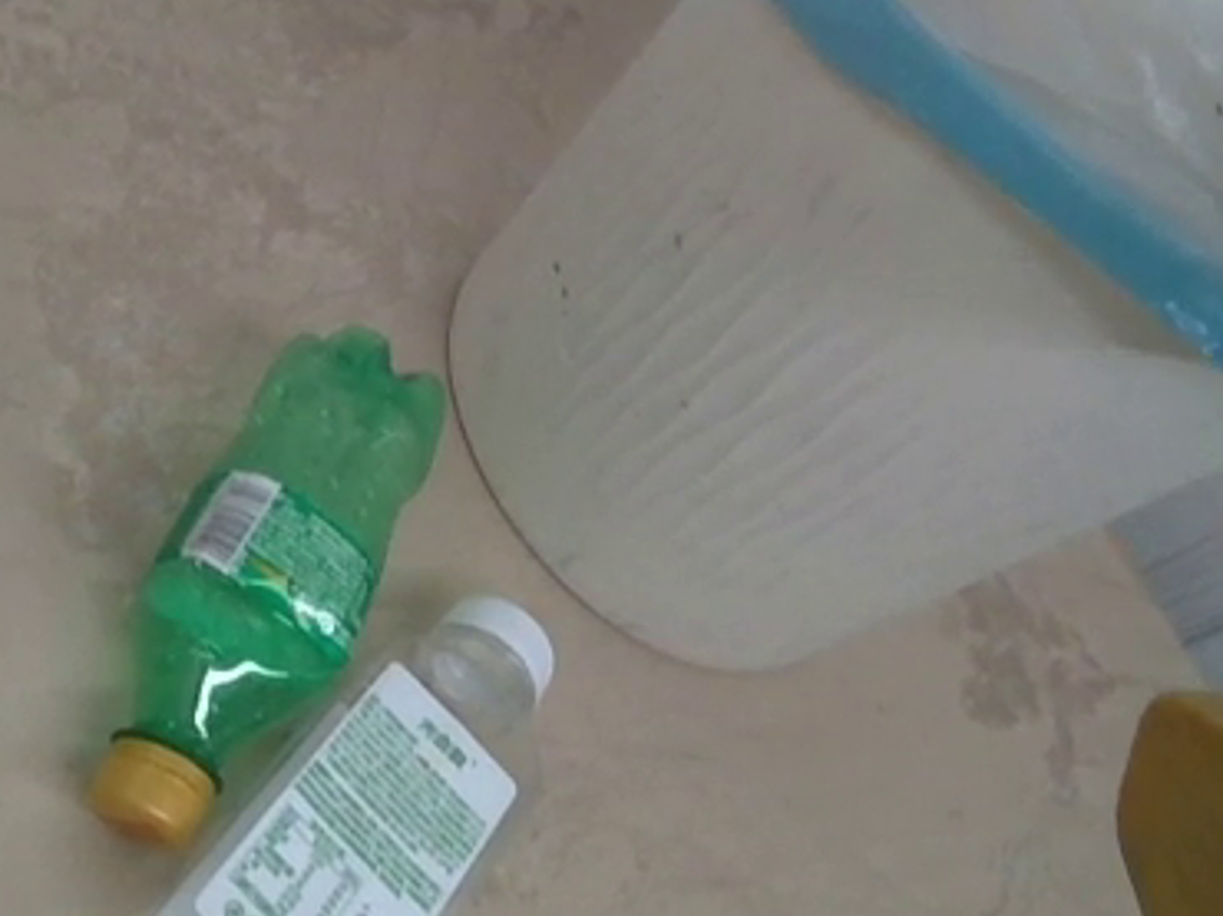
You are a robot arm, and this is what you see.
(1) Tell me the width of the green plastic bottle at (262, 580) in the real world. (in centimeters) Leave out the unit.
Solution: 5.9
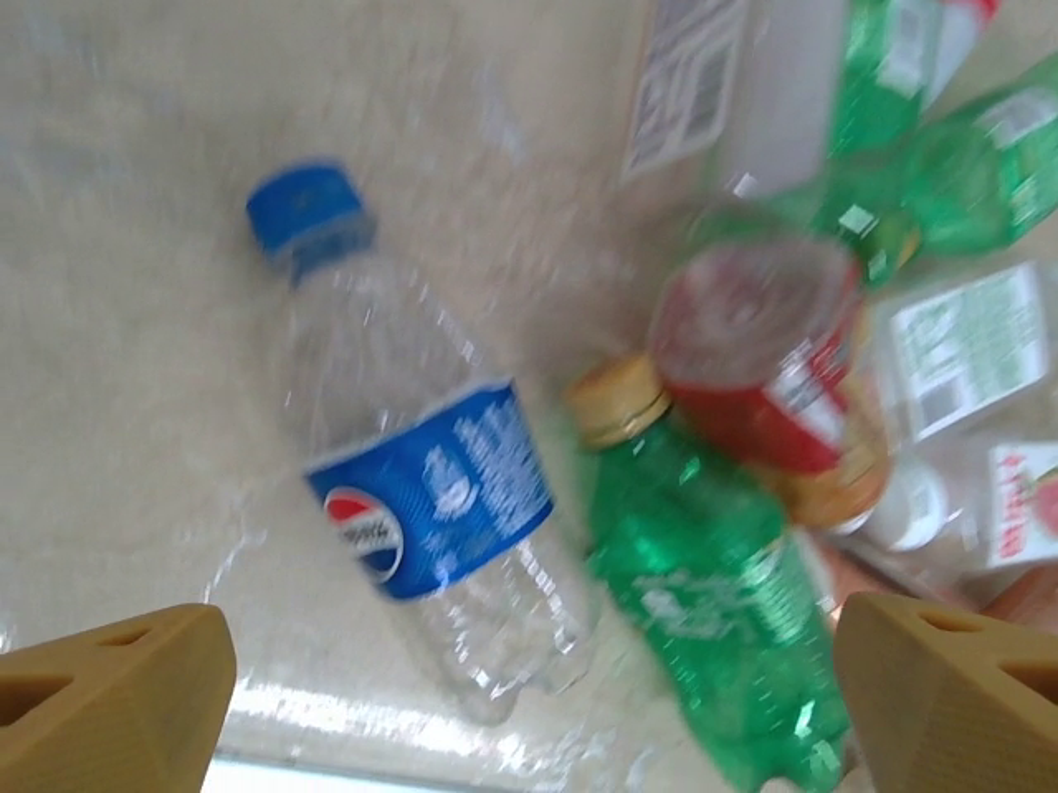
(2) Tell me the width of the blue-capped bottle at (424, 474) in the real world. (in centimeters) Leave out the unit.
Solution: 6.1
